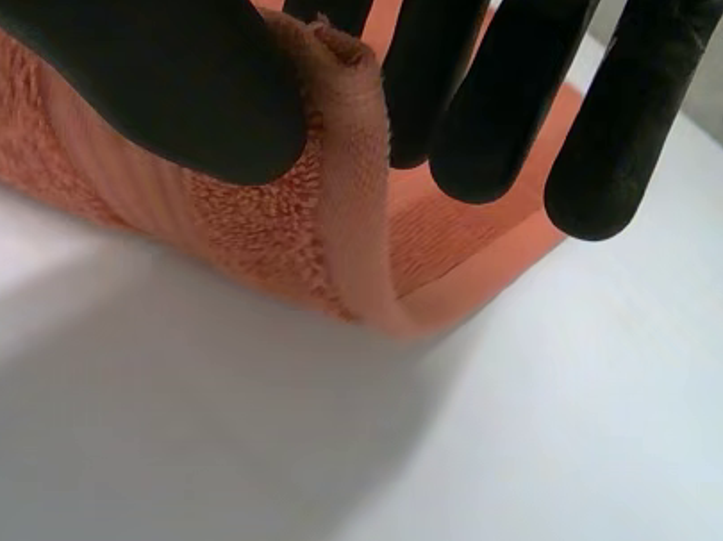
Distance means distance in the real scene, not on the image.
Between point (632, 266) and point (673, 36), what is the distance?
22.7 centimetres

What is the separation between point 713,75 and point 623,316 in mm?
380

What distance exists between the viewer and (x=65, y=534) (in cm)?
13.5

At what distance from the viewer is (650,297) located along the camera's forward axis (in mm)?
314

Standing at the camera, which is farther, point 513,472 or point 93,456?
point 513,472

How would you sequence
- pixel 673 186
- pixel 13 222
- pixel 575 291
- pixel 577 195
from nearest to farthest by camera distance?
pixel 577 195 → pixel 13 222 → pixel 575 291 → pixel 673 186

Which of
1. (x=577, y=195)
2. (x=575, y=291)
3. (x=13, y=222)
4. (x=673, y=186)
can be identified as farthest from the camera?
(x=673, y=186)

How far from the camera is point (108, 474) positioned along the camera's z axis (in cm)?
14.4

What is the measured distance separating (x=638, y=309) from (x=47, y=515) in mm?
244

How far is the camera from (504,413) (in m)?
0.215

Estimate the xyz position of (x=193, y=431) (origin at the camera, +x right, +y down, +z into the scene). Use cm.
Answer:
(-3.7, 3.5, 15.9)

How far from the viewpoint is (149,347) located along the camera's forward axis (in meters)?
0.166

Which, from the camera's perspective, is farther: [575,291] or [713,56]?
[713,56]

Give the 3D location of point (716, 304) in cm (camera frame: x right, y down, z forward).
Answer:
(17.6, 1.7, 34.7)

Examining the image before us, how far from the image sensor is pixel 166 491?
0.148 m

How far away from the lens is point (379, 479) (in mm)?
177

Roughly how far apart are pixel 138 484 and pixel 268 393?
0.040 metres

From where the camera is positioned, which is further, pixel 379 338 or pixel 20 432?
pixel 379 338

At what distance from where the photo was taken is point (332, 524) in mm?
163

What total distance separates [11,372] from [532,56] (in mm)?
121

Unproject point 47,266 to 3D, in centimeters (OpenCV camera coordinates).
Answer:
(-7.3, -0.1, 16.6)

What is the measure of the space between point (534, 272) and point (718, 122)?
403mm

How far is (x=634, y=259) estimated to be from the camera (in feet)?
1.089
